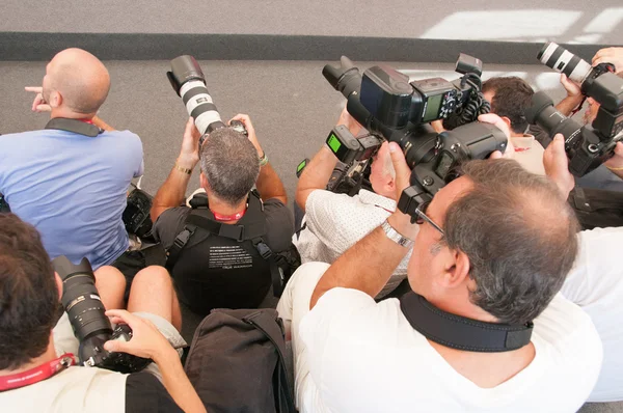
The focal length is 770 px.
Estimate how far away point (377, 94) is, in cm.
181.3
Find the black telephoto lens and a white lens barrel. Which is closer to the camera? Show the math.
Black telephoto lens: at (82, 299), depth ≈ 174.2 cm
White lens barrel: at (199, 105), depth ≈ 239.8 cm
Compare the depths: 174.2 < 239.8
Answer: black telephoto lens
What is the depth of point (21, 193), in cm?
214.4
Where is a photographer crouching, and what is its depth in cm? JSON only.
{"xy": [222, 219], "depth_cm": 218.3}
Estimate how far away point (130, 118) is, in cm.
325.3
